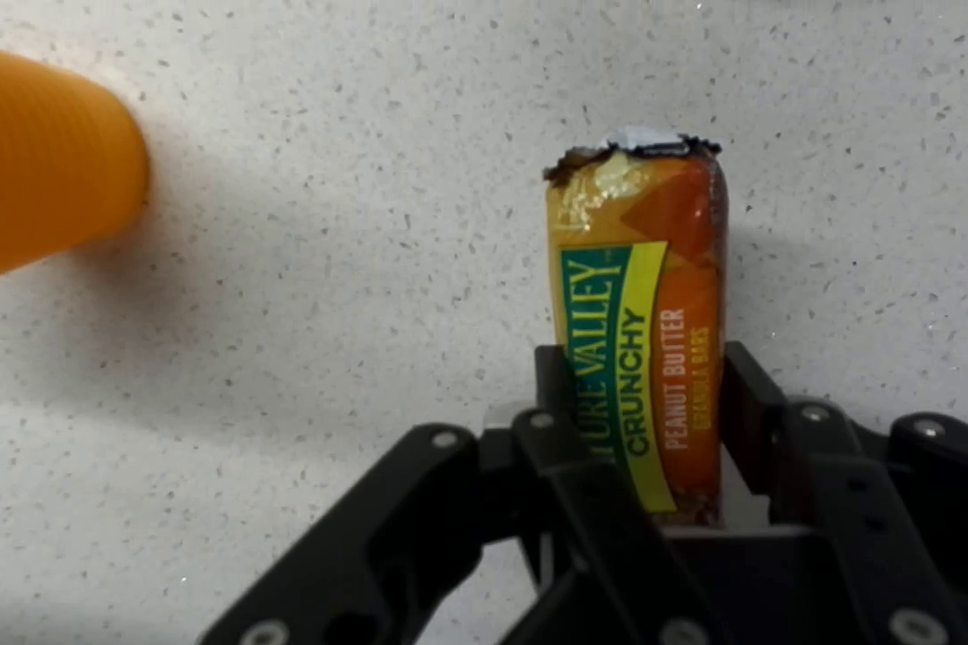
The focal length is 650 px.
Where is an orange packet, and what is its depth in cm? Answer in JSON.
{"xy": [631, 269], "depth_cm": 14.4}
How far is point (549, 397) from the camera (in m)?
0.140
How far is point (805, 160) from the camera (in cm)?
21.4
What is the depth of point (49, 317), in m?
0.245
